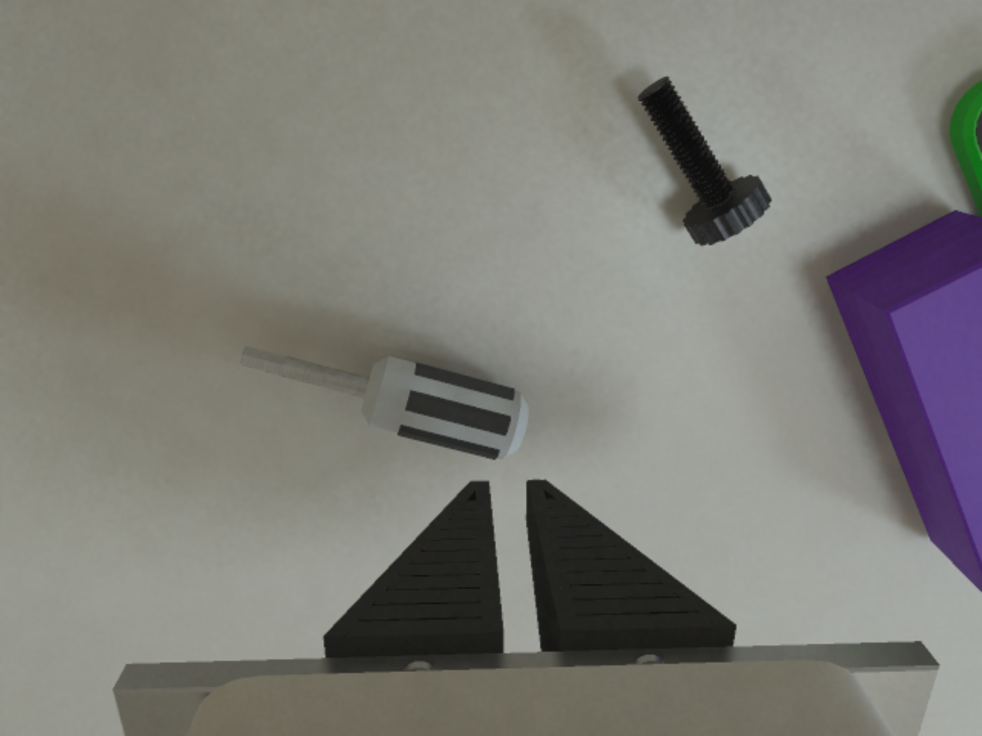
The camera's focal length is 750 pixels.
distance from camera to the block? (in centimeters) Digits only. 17
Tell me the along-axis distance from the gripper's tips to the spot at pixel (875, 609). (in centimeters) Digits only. 3
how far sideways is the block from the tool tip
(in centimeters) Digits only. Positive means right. 9
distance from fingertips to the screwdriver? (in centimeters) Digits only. 3
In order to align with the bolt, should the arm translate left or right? right
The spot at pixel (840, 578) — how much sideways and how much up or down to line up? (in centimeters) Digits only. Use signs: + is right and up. [10, -5]
